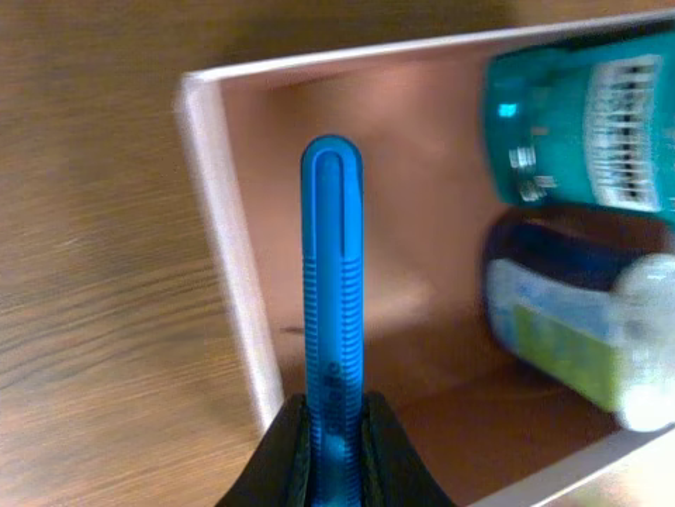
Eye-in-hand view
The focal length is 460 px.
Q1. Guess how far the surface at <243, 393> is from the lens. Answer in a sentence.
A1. I'd estimate 237 mm.

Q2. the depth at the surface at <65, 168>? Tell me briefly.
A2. About 186 mm from the camera.

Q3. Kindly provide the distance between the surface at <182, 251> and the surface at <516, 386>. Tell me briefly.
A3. 210 mm

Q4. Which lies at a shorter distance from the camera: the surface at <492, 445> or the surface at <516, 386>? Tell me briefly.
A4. Going with the surface at <492, 445>.

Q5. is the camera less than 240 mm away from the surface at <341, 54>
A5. Yep.

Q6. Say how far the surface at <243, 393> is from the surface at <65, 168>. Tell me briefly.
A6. Around 134 mm.

